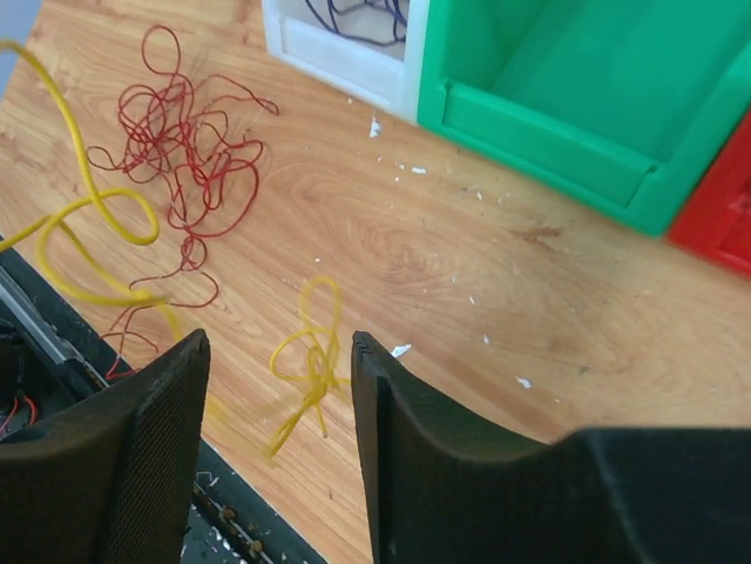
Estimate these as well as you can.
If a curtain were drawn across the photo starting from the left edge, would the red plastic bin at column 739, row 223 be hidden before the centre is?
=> no
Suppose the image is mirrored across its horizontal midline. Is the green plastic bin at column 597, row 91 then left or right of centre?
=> right
